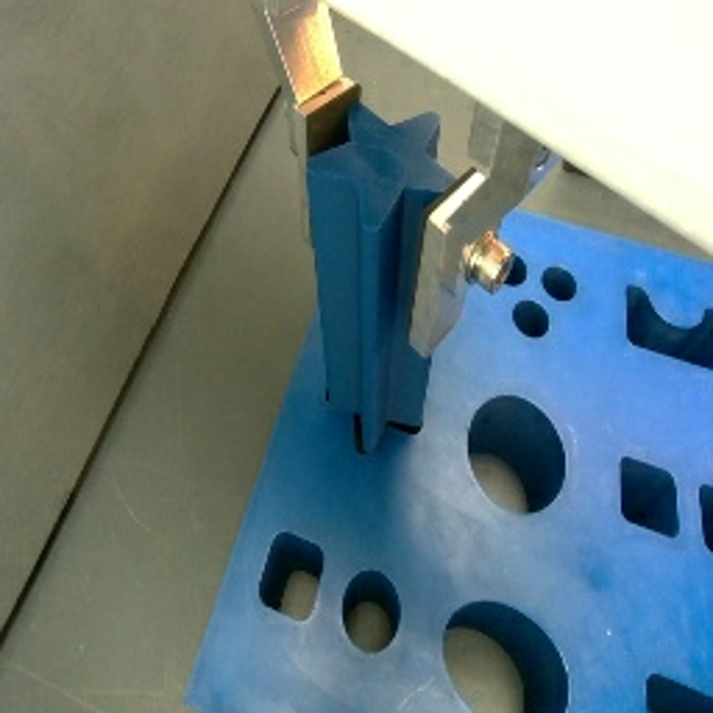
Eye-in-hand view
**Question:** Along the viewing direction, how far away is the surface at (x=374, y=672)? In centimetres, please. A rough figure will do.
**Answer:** 16 cm.

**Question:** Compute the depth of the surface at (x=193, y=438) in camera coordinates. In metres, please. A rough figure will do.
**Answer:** 0.26 m.

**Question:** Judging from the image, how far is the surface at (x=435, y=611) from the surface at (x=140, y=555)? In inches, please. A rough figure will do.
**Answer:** 6 in.

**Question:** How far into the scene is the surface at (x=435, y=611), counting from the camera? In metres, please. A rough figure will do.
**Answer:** 0.17 m.

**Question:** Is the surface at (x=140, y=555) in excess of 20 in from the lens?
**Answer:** No.

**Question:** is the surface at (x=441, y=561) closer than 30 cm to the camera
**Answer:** Yes.

